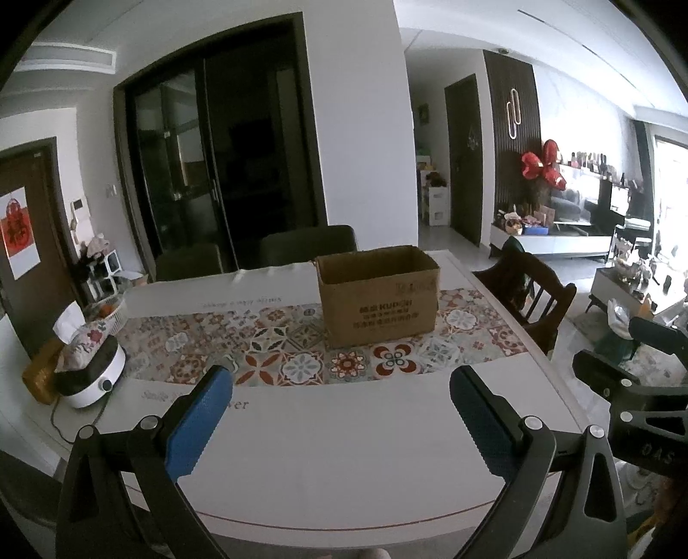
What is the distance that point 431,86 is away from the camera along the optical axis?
9.589ft

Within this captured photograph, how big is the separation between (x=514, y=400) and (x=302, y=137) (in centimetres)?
167.0

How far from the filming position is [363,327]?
509mm

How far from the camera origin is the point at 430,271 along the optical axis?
46.6 cm

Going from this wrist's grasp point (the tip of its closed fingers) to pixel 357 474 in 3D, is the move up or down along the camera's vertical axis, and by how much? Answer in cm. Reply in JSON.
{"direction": "down", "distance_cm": 21.0}

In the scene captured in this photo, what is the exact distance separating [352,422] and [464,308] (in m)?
0.401

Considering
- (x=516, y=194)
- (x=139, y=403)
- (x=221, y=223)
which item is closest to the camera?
(x=139, y=403)

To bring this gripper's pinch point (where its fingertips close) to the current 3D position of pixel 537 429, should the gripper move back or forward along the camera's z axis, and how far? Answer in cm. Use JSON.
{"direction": "back", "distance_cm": 7.2}

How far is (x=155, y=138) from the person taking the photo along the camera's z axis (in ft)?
4.444

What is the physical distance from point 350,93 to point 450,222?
277.9cm

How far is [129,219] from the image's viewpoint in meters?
1.528

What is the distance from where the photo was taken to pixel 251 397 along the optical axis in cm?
43.6

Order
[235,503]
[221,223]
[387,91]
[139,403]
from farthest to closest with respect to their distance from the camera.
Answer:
[221,223] → [387,91] → [139,403] → [235,503]

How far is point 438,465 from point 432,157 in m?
4.345

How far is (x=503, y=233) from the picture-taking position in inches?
84.50

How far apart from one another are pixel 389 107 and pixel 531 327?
1432 mm

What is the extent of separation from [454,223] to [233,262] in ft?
9.788

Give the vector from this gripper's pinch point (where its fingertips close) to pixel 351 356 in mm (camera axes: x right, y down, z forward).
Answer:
(21, 91, 382)

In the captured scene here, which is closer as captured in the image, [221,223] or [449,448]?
[449,448]

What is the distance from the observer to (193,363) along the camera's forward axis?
1.712ft

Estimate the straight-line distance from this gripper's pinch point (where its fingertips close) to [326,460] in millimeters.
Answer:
279

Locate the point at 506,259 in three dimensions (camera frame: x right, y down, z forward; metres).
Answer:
(0.577, -0.117, 0.789)

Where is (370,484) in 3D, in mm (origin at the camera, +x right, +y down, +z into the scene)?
(39, 252, 280)

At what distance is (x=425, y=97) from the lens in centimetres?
323.3

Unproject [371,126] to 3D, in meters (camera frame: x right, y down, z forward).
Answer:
(0.184, -0.996, 1.352)

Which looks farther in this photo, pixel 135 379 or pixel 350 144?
pixel 350 144

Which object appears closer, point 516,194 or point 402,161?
point 402,161
